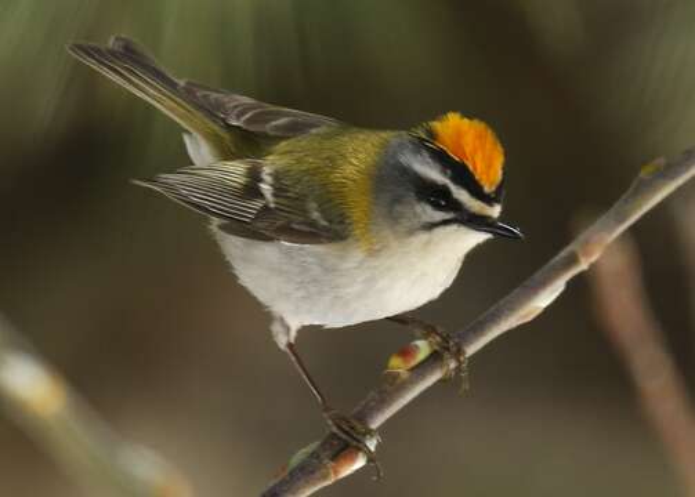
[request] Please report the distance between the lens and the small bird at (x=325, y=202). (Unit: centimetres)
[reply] In this image, the depth of the small bird at (x=325, y=202) is roughly 28.3 centimetres.
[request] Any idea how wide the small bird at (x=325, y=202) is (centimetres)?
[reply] Edge to edge, the small bird at (x=325, y=202) spans 3.7 centimetres.
